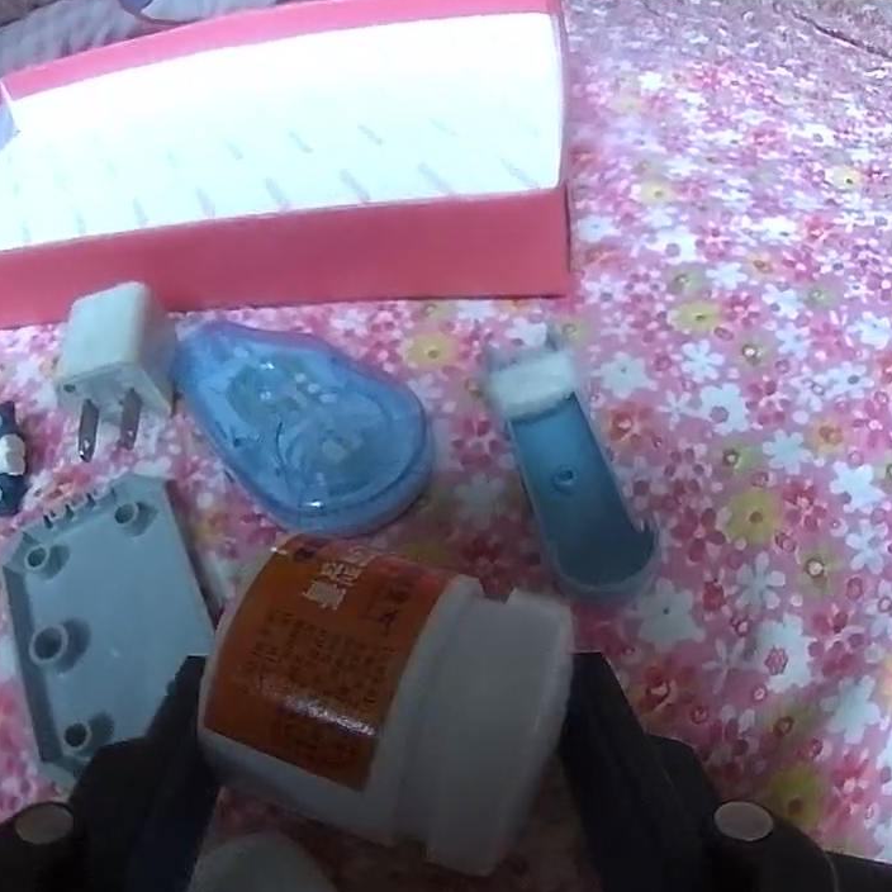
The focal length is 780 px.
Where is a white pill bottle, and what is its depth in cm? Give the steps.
Location: (394, 705)
Edges: (215, 649), (554, 748)
Span in pixels = √((554 − 215)² + (748 − 649)²) = 353 px
Real span ≈ 4.6 cm
Depth = focal length × real span ÷ span in pixels = 780 × 4.6 ÷ 353 = 10.2 cm
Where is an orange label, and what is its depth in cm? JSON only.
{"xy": [331, 618], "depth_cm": 10.0}
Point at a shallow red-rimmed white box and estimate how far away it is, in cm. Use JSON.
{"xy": [366, 145], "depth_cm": 26.1}
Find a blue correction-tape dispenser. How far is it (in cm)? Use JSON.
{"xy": [331, 441], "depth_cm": 16.9}
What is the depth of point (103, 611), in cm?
15.7
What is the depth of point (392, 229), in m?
0.182
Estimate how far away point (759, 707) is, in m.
0.126
